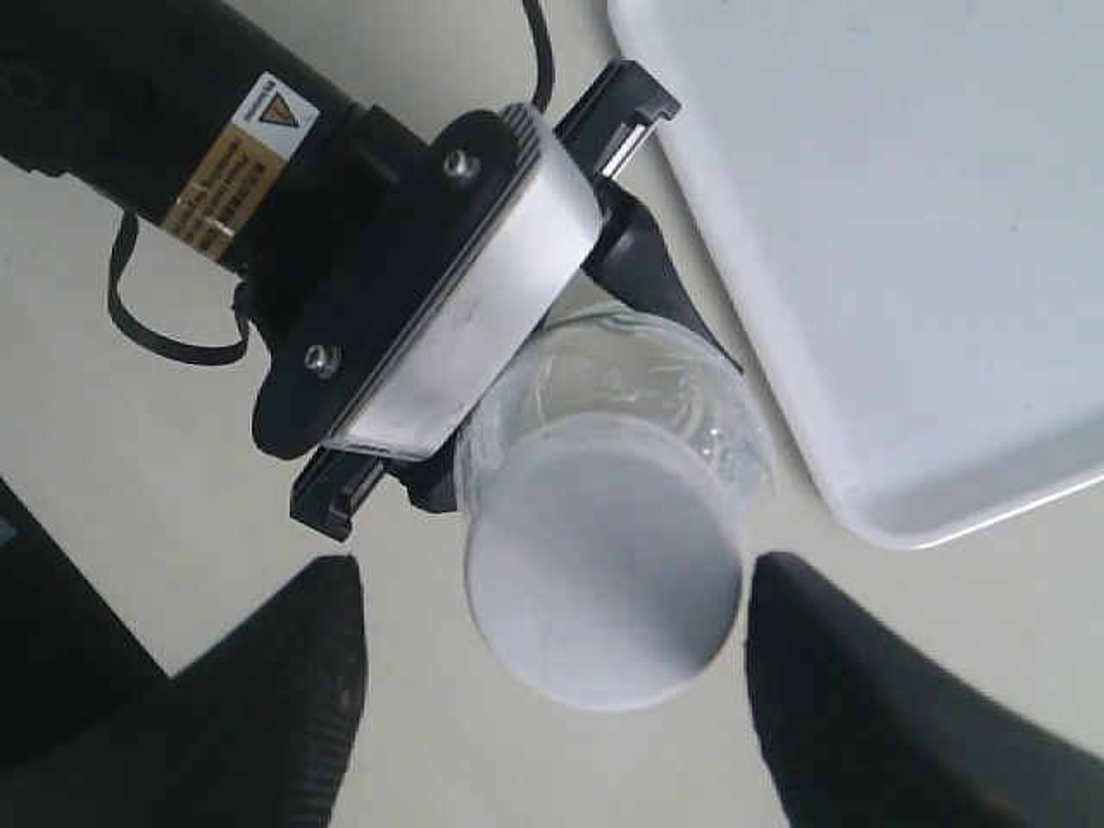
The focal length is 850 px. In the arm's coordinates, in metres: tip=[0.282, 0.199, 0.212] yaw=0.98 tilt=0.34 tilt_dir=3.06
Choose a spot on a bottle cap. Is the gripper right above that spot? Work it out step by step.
Bottle cap: at (602, 568)
Spot straight below the gripper: (560, 620)
Error right in the picture ≈ 0.006 m
Error up in the picture ≈ 0.009 m
Picture right, in the arm's axes = (cos(yaw), sin(yaw)) = (cos(0.98), sin(0.98)) = (0.557, 0.830)
Picture up, in the arm's axes = (-sin(yaw), cos(yaw)) = (-0.830, 0.557)
Move = error right × picture right + error up × picture up = 0.006 × (0.557, 0.830) + 0.009 × (-0.830, 0.557) = (-0.004, 0.010) m
New position = tip + move = (0.282, 0.199) + (-0.004, 0.010) = (0.278, 0.209) m
Distance to move = √((-0.004)² + 0.010²) = 0.011 m
Lined up (within 0.02 m)? 0.011 < 0.02, so yes
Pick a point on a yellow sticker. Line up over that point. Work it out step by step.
Yellow sticker: at (250, 147)
Spot straight below the gripper: (560, 620)
Error right in the picture ≈ -0.083 m
Error up in the picture ≈ 0.081 m
Picture right, in the arm's axes = (cos(yaw), sin(yaw)) = (cos(0.98), sin(0.98)) = (0.557, 0.830)
Picture up, in the arm's axes = (-sin(yaw), cos(yaw)) = (-0.830, 0.557)
Move = error right × picture right + error up × picture up = -0.083 × (0.557, 0.830) + 0.081 × (-0.830, 0.557) = (-0.113, -0.024) m
New position = tip + move = (0.282, 0.199) + (-0.113, -0.024) = (0.169, 0.175) m
Distance to move = √((-0.113)² + (-0.024)²) = 0.116 m
Lined up before moving (within 0.02 m)? 0.116 ≥ 0.02, so no
